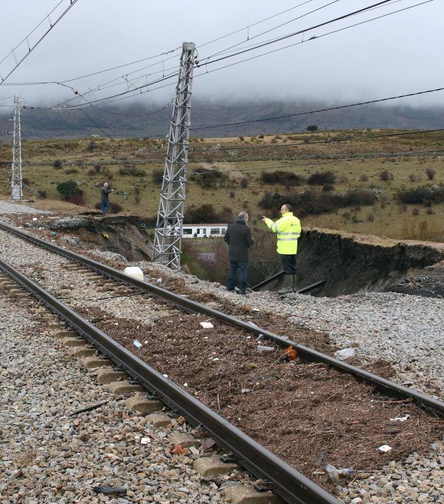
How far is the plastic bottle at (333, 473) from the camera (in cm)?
472.7
